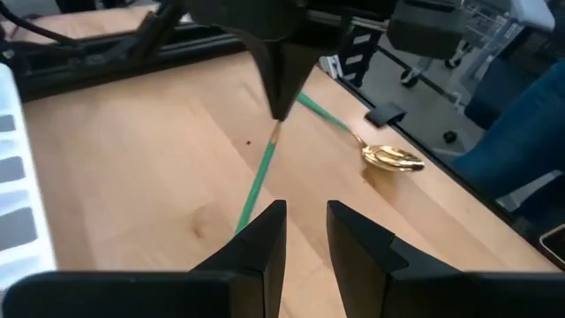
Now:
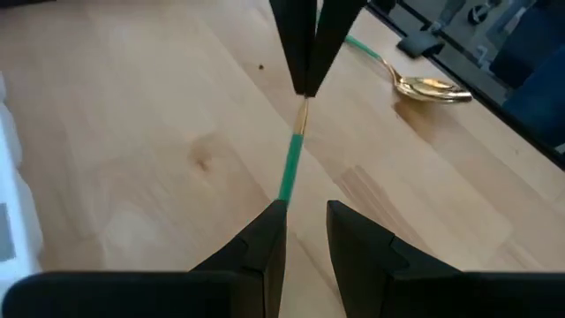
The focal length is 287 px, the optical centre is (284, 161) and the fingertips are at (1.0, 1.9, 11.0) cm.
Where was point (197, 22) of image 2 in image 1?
[195, 104]
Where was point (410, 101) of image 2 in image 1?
[375, 168]
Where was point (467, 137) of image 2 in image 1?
[425, 199]
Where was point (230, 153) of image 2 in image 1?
[221, 221]
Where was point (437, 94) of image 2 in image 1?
[393, 162]
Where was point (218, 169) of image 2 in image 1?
[210, 235]
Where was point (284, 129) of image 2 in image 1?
[267, 197]
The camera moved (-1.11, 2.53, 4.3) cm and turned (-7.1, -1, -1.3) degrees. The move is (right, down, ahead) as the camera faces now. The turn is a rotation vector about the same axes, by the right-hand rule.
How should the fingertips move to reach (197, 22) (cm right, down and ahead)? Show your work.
In image 1: (195, 104)
Lens distortion: small
With the camera's turn undone = (195, 104) rotated by (7.1, 1, 1.3) degrees = (199, 64)
Disparity in y = 64 - 22 = 42 px
Pixels from centre = 64 - 161 = -97 px
Depth = (focal length × move down - pixels from centre × move ahead) / disparity = (287 × 2.53 - (-97) × 4.3) / 42 = (726.11 - (-417.1)) / 42 = 1143.21 / 42 = 27.2 cm
Right of the camera ≈ -8.3 cm
Down from the camera ≈ -13.3 cm
Offset = (right, down, depth) - fingertips = (-8.3, -13.3, 27.2) - (1.0, 1.9, 11.0) = (-9.3, -15.2, 16.2) cm
Between the fingers? no
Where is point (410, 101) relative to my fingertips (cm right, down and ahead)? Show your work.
In image 1: (375, 168)
Lens distortion: small
With the camera's turn undone = (375, 168) rotated by (7.1, 1, 1.3) degrees = (381, 134)
Disparity in y = 134 - 101 = 33 px
Pixels from centre = 134 - 161 = -27 px
Depth = (focal length × move down - pixels from centre × move ahead) / disparity = (287 × 2.53 - (-27) × 4.3) / 33 = (726.11 - (-116.1)) / 33 = 842.21 / 33 = 25.5 cm
Right of the camera = (x - centre x) × depth / focal length = (410 - 284) × 25.5 / 287 = 11.2 cm
Down from the camera = (y - centre y) × depth / focal length = (101 - 161) × 25.5 / 287 = -5.3 cm
Offset = (right, down, depth) - fingertips = (11.2, -5.3, 25.5) - (1.0, 1.9, 11.0) = (10.2, -7.2, 14.5) cm
Between the fingers? no
